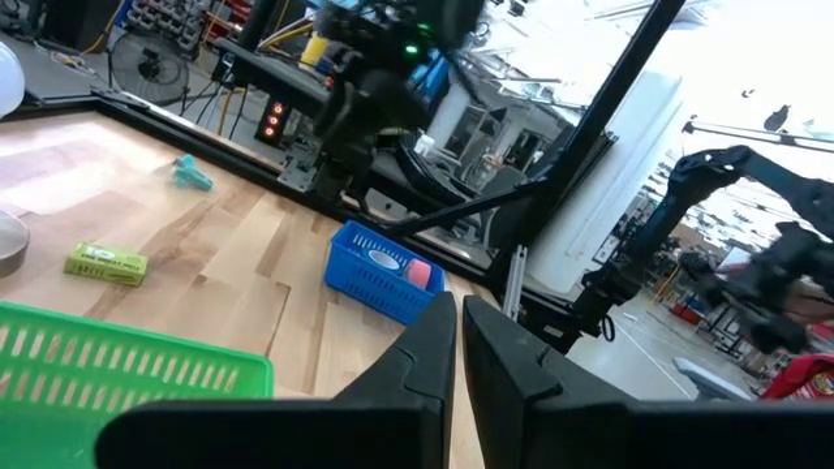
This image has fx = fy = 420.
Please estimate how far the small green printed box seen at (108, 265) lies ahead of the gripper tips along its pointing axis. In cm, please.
Roughly 24.1 cm ahead of the tips.

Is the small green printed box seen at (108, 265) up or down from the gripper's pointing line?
It's down in the gripper's frame.

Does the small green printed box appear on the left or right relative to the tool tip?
My answer: left.

